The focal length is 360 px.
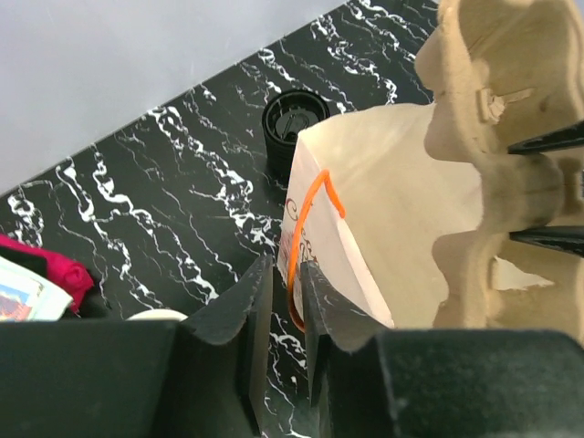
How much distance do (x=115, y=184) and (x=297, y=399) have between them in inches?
14.99

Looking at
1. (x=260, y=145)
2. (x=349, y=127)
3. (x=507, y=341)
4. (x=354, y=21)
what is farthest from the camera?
(x=354, y=21)

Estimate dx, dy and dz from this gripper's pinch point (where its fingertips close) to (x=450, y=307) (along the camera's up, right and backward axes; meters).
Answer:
(-0.020, 0.075, -0.015)

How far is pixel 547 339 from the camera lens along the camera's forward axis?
0.034m

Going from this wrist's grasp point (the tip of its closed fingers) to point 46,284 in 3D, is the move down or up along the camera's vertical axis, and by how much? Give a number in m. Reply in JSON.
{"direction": "down", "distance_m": 0.048}

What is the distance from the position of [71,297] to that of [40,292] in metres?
0.030

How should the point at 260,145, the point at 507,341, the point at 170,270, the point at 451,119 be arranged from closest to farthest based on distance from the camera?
1. the point at 507,341
2. the point at 451,119
3. the point at 170,270
4. the point at 260,145

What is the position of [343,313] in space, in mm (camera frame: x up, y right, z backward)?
(-23, 12, -88)

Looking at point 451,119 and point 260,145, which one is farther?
point 260,145

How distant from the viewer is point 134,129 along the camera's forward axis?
54.9 cm

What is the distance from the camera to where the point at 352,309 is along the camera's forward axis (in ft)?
0.301

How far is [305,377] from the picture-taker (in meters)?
0.425

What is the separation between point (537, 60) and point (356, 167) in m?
0.115

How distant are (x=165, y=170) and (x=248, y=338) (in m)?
0.492

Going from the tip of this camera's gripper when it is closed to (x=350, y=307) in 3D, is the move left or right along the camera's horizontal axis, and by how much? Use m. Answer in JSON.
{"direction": "right", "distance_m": 0.017}

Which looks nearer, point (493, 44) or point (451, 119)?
point (451, 119)

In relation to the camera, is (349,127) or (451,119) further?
(349,127)

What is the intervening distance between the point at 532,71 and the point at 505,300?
0.444ft

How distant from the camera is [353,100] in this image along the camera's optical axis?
0.605m

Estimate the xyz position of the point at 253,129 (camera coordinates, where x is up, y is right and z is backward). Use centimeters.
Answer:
(14.8, -6.4, -56.6)

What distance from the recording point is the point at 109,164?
52.0 cm

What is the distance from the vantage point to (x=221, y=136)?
1.822 feet

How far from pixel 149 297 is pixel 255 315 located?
0.406 m

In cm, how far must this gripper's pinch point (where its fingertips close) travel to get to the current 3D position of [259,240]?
34.4

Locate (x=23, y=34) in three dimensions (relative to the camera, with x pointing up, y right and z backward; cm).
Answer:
(19.7, -28.3, -37.0)

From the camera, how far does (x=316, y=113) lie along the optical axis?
0.481 meters

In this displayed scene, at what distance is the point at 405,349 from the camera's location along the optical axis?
0.038m
